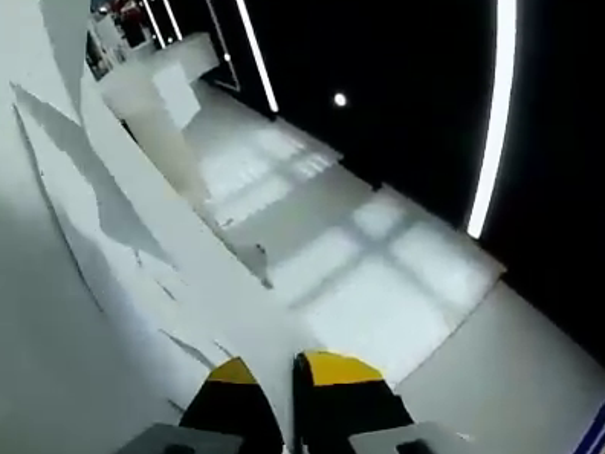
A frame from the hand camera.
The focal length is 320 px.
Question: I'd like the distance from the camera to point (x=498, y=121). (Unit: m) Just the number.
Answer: 1.70

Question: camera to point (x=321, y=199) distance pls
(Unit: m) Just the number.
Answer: 3.69

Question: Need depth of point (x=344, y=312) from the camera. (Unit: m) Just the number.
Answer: 2.72

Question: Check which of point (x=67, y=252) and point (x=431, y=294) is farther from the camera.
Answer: point (x=431, y=294)

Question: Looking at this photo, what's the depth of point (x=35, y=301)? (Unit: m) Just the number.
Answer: 0.11

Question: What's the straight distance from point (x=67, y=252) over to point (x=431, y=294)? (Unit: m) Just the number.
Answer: 2.85

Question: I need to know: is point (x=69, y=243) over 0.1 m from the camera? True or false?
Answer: True.

